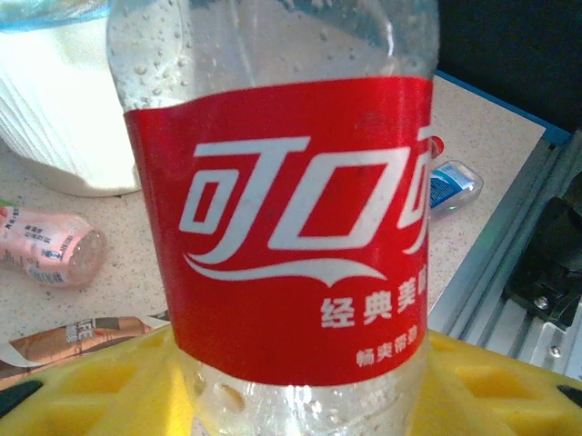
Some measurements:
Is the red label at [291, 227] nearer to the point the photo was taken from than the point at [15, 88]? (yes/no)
yes
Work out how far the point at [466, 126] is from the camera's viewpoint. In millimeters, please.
approximately 586 millimeters
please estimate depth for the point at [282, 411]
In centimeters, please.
approximately 6.5 centimeters
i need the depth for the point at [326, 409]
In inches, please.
approximately 2.5 inches
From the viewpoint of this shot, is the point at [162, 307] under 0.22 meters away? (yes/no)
no
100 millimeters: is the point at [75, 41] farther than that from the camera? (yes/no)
yes
